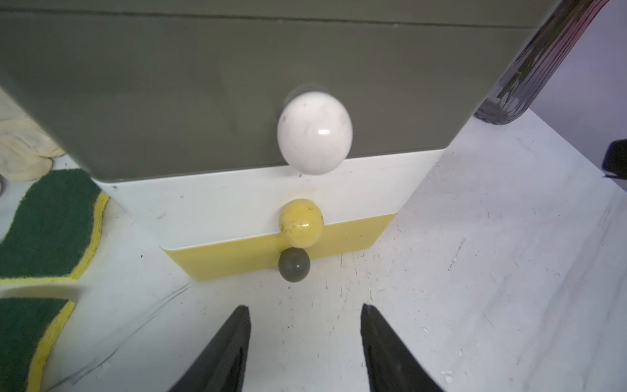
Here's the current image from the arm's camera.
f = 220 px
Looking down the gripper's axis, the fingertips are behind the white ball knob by 1.4 centimetres.
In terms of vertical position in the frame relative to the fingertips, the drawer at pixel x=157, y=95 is further up.
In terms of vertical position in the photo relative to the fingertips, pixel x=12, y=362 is further down.
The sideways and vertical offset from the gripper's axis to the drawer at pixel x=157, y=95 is 5.1 centimetres left and 8.2 centimetres up.
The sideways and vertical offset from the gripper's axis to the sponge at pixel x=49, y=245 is 23.5 centimetres left and 4.2 centimetres down.
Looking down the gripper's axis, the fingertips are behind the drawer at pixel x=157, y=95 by 1.8 centimetres.
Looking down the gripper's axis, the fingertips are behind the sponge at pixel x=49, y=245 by 9.5 centimetres.
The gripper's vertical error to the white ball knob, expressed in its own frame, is 7.2 centimetres up.
